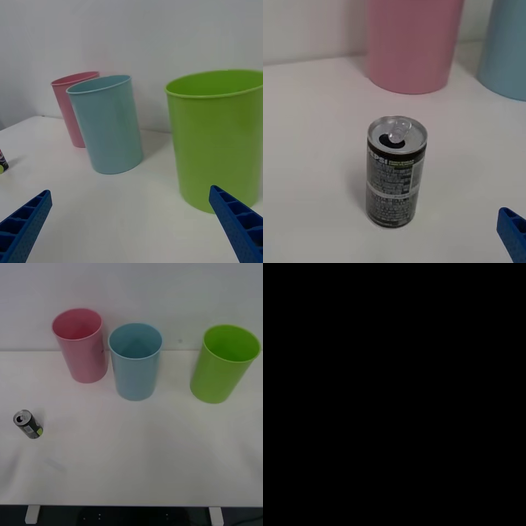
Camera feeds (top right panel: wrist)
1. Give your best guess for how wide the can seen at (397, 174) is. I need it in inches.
Roughly 2.0 in.
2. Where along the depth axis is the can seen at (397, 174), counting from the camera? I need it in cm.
Roughly 27.0 cm.
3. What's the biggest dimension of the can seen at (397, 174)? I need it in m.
Roughly 0.112 m.
